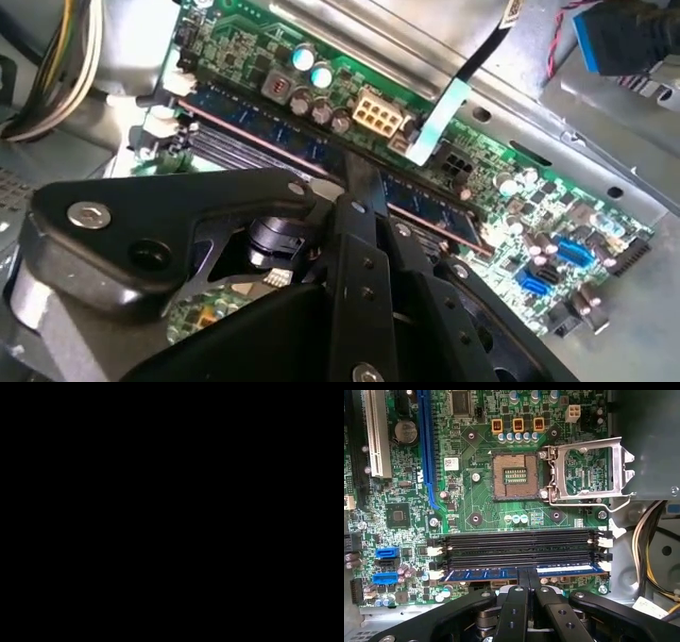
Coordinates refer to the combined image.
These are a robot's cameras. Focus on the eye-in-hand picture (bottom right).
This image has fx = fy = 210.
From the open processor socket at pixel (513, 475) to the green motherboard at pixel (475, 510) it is 1.9 inches.
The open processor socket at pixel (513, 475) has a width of 1.6 inches.
